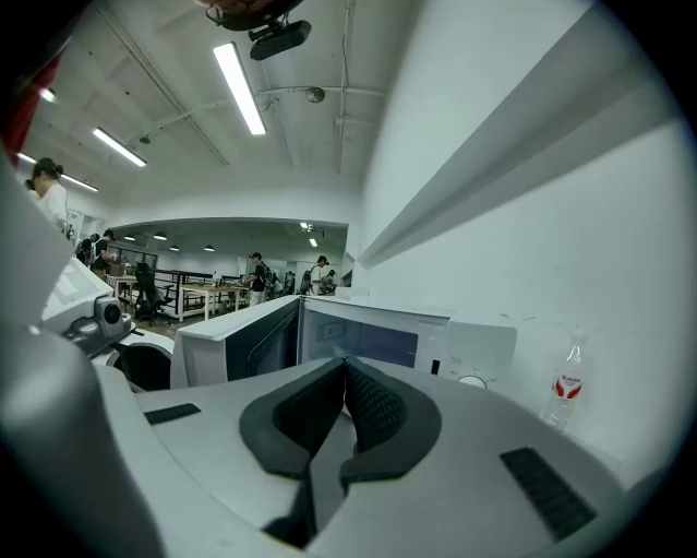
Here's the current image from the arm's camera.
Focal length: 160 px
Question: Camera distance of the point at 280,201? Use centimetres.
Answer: Its depth is about 264 centimetres.

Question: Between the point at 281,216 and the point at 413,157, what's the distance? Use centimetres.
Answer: Close to 249 centimetres.

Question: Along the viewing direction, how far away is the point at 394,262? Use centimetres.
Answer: 140 centimetres or so.

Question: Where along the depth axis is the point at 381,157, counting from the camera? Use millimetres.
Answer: The depth is 1377 millimetres.

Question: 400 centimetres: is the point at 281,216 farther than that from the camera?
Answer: No

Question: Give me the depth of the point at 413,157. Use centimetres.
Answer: Around 69 centimetres.

